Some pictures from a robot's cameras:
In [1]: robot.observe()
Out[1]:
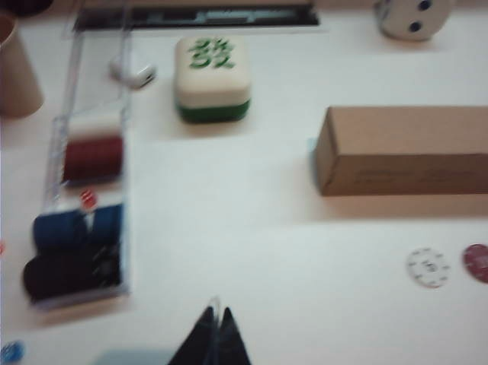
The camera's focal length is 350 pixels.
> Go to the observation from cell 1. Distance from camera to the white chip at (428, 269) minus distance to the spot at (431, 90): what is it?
-0.134 meters
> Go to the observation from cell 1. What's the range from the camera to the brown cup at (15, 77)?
0.376 meters
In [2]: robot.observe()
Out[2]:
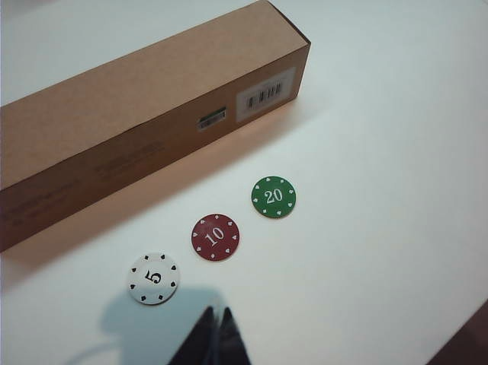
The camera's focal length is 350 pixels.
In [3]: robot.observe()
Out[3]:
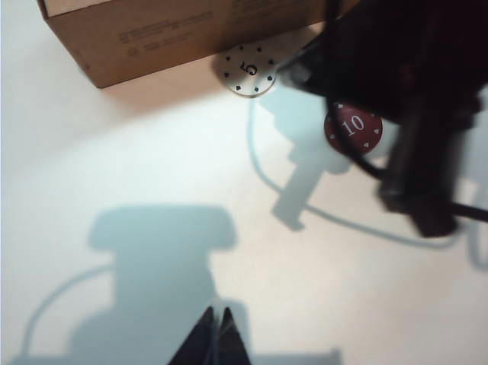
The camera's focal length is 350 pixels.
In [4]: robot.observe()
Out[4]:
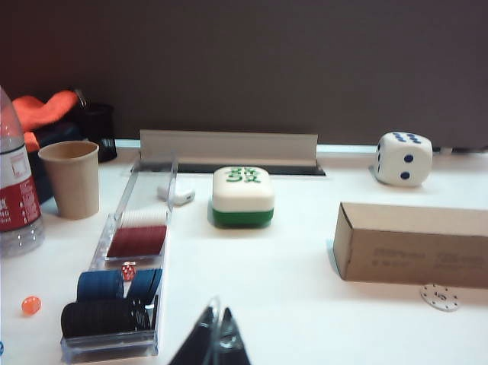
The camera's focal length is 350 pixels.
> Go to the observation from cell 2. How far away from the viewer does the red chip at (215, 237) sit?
0.282 meters
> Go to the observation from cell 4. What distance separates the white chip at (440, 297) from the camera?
0.370 meters
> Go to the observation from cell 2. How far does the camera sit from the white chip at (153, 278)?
0.266 meters
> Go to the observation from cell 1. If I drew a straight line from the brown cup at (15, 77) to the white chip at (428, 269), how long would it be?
0.472 meters
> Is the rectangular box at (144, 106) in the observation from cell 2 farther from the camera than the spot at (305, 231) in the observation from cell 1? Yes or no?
no
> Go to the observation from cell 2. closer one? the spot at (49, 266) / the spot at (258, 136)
the spot at (49, 266)
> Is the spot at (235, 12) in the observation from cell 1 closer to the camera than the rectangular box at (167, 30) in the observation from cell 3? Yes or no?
no
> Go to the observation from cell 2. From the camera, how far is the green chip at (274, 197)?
0.299 meters
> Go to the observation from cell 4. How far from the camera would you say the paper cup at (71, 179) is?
0.455 meters
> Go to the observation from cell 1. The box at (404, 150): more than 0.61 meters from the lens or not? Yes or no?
no
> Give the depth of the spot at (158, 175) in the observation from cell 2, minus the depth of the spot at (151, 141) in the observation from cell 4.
-0.406 meters
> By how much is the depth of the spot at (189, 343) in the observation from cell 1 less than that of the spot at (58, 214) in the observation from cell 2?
0.192 meters
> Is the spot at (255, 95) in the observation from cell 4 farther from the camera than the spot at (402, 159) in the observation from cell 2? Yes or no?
yes
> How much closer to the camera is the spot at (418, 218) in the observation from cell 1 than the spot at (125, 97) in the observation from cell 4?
0.341 meters
